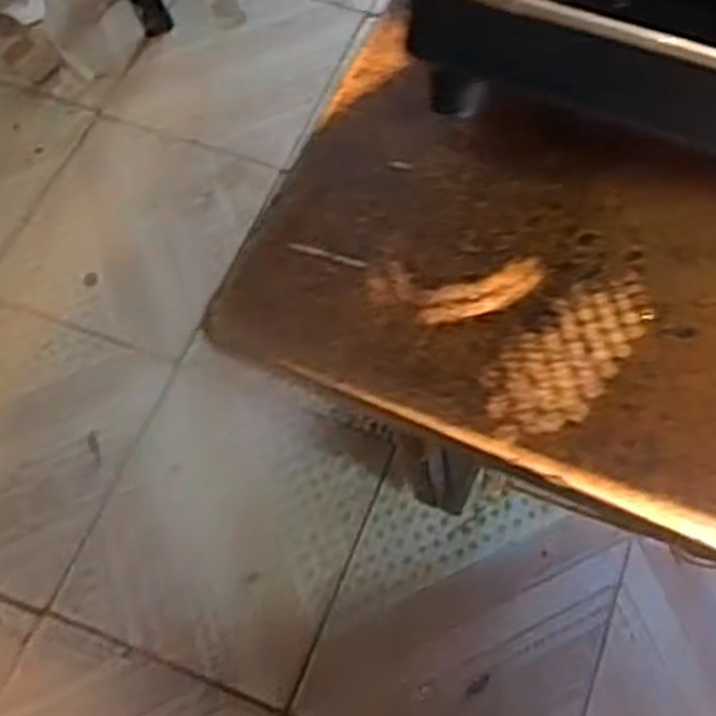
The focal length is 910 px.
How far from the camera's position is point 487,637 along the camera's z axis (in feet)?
3.541

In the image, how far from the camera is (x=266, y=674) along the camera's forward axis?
1.101 m

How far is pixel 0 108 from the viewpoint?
4.404 feet

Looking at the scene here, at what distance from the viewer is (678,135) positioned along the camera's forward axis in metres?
0.344

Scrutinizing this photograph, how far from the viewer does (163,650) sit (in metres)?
1.101

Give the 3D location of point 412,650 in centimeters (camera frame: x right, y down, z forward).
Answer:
(7.0, 31.1, 108.8)

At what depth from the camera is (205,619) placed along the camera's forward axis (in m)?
1.115

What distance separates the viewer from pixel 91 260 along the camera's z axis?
127.6cm

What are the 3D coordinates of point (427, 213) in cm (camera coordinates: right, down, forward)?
(2.7, -5.6, 35.0)

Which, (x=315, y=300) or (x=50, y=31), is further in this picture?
(x=50, y=31)

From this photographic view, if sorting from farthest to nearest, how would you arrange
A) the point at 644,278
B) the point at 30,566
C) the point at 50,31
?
the point at 50,31 > the point at 30,566 > the point at 644,278

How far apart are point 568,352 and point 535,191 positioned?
0.213 ft

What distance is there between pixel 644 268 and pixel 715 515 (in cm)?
9.0

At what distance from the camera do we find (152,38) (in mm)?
1366

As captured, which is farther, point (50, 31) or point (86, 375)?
point (50, 31)

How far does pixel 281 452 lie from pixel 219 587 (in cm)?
15.7

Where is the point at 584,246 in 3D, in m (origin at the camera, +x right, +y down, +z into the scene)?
(0.087, -0.043, 0.338)

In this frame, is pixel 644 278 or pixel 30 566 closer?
pixel 644 278

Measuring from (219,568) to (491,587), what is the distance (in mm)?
308

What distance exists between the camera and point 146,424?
1211mm

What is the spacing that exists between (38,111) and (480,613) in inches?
35.59

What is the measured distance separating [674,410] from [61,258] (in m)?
1.093

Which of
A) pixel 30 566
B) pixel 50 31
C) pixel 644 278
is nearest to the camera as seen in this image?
pixel 644 278
